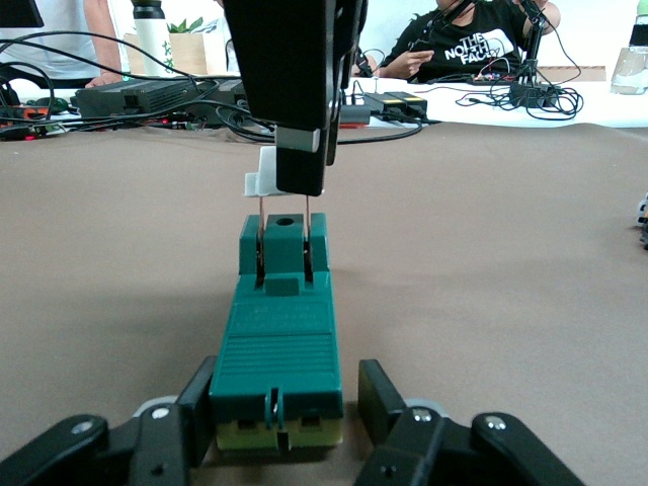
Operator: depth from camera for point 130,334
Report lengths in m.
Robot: 0.193m
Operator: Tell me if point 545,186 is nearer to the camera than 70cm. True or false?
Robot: True
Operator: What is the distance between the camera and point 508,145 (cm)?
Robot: 50.7cm
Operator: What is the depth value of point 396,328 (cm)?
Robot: 19.4cm
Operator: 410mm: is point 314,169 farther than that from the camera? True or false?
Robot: False
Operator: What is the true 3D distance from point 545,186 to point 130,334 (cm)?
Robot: 36.4cm
